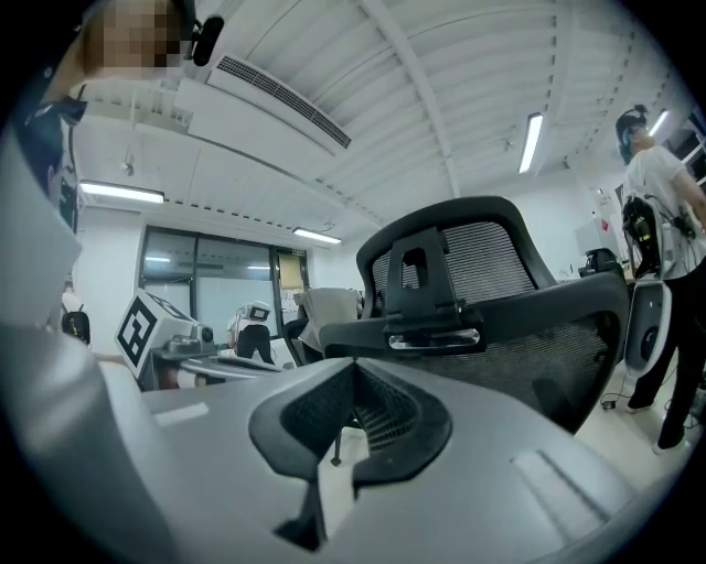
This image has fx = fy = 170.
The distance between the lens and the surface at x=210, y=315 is 229.9 centimeters.
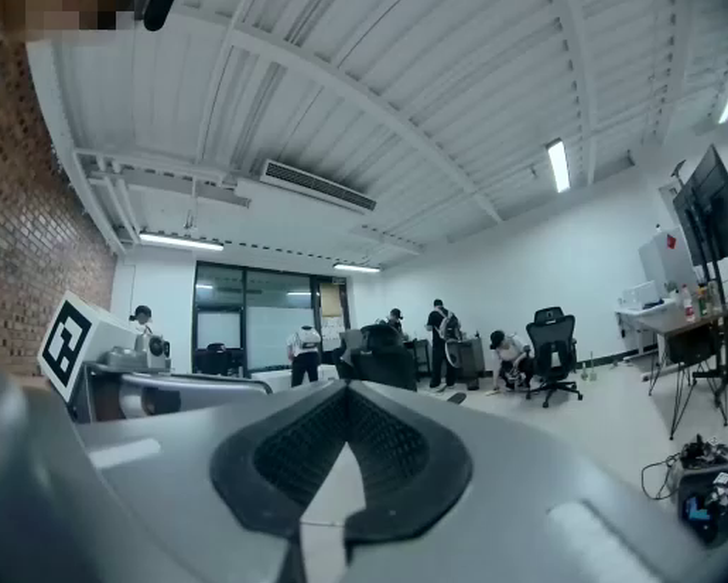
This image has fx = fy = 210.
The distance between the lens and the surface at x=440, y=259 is 435.3 centimeters.
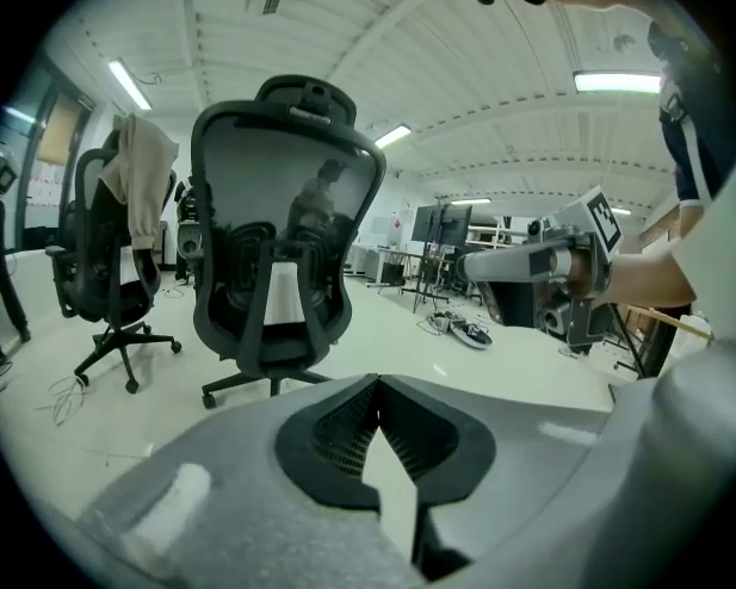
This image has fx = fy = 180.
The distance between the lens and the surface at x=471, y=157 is 271.9 centimeters.
